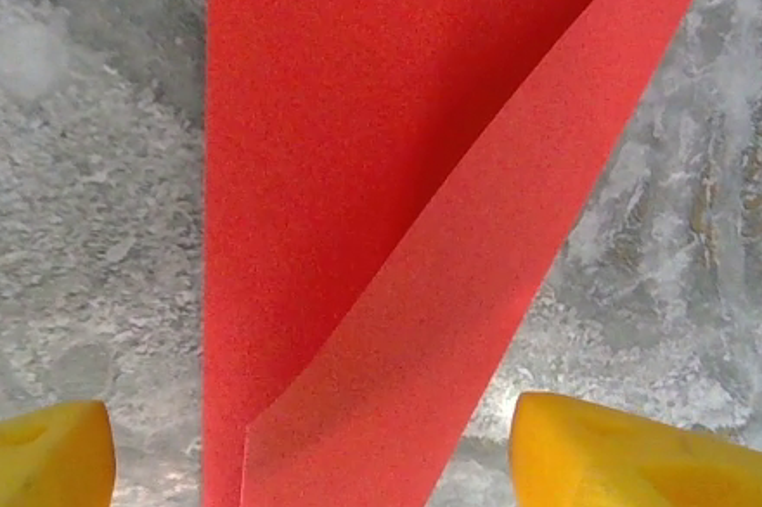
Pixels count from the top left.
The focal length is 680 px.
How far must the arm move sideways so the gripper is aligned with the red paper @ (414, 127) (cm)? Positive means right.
1.8
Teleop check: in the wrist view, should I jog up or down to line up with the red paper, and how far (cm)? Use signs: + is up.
2.9
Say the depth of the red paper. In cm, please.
11.9
